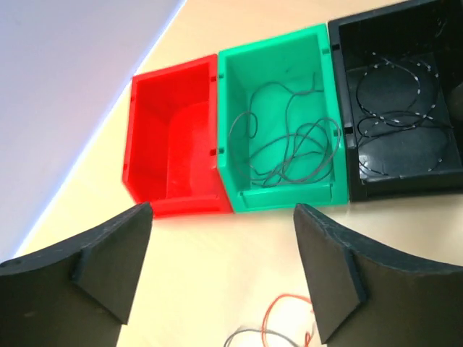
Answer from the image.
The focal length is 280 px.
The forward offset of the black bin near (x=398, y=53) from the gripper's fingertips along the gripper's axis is 224 mm.
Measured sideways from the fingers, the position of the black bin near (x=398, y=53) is 192 mm to the right.
